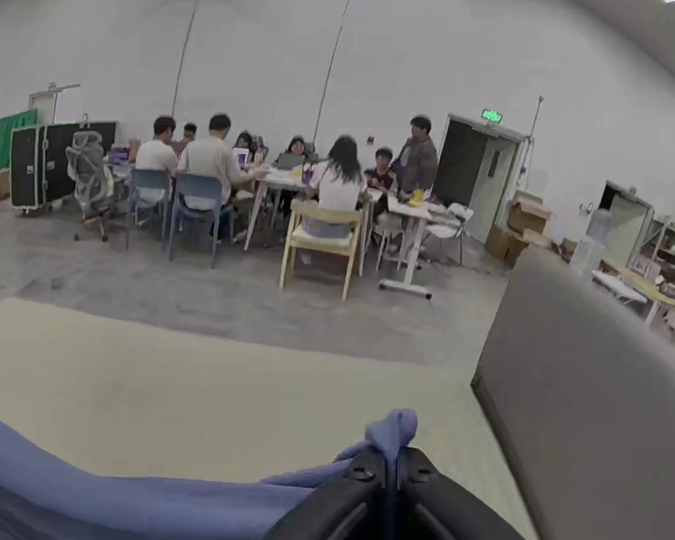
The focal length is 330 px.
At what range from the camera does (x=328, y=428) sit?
2.529 feet

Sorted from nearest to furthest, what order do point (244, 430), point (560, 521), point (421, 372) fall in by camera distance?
1. point (560, 521)
2. point (244, 430)
3. point (421, 372)

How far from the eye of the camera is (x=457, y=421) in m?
0.84

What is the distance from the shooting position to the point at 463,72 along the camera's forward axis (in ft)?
15.61

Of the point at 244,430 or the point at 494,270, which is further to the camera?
the point at 494,270

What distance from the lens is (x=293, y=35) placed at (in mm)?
4613

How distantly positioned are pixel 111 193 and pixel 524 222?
596.5cm

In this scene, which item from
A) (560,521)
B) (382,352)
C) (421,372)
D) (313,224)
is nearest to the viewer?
(560,521)

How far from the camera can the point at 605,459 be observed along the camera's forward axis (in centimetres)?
39.8

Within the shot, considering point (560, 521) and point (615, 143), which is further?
point (615, 143)

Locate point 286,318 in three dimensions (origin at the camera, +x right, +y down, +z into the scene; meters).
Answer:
(-0.348, 0.321, 2.215)

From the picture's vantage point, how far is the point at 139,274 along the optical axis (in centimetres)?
247.3

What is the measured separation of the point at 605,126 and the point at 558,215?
2.26 metres

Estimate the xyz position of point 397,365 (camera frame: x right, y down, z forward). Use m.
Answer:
(0.202, 0.323, 1.078)

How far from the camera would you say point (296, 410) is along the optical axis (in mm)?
818

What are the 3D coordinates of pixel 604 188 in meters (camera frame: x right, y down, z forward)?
(5.485, -1.965, 5.336)

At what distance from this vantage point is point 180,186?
2.61 metres

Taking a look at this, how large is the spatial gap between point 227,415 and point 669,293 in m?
4.36

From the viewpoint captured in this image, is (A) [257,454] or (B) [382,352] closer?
(A) [257,454]

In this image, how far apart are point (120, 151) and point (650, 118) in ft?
31.68

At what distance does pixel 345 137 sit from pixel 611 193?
7404mm

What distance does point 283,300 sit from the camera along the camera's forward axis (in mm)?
2451

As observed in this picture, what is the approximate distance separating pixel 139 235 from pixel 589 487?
4.07m
